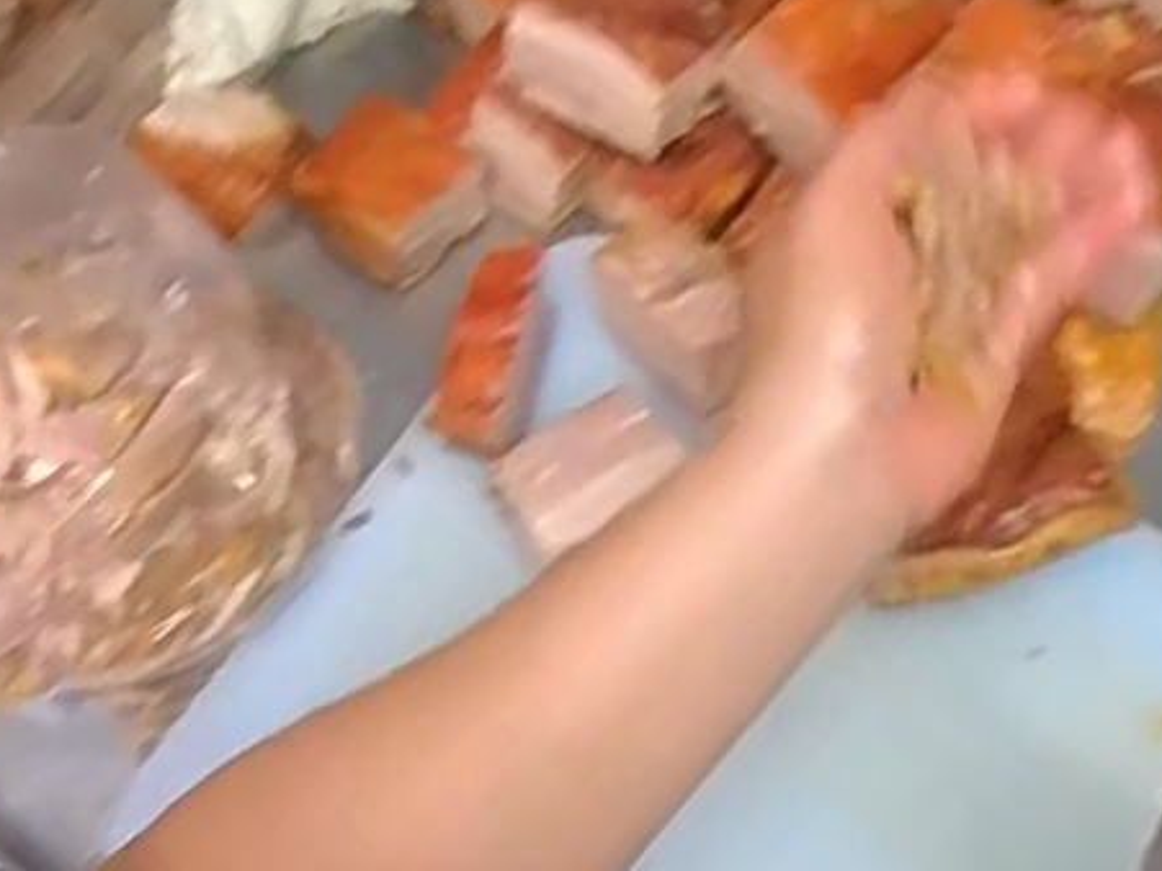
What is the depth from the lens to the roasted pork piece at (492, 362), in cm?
58.6
